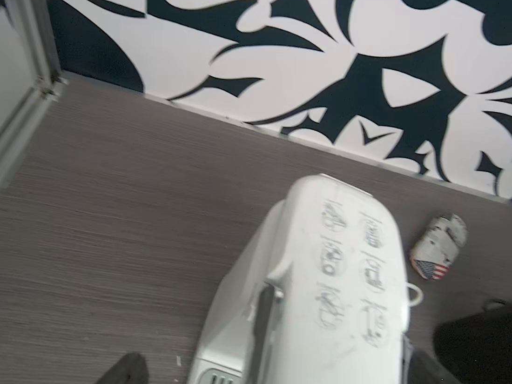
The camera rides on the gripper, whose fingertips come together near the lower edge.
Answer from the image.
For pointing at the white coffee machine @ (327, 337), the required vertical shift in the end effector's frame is down.
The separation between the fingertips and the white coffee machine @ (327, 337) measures 89 mm.
